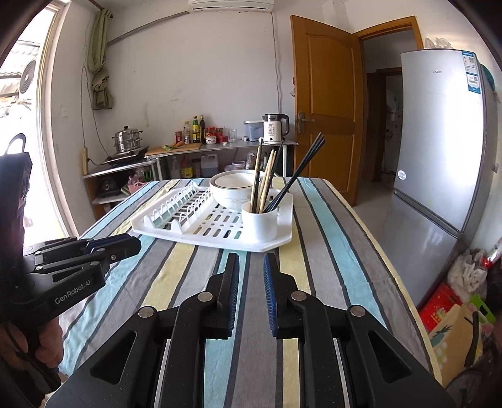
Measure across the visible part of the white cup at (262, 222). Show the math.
Physical size ≈ 6.5 cm
Endpoints: (242, 222), (277, 222)
Size in pixels = 277 - 242 = 35 px
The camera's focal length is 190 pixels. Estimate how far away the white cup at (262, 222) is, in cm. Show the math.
Depth = focal length * physical size / size in pixels = 190 * 6.5 / 35 = 35.3 cm
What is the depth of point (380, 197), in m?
2.27
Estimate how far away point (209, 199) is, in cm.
52.8
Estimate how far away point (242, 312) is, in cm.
23.5
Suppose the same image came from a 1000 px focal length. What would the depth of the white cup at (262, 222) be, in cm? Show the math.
Depth = focal length * physical size / size in pixels = 1000 * 6.5 / 35 = 185.7 cm
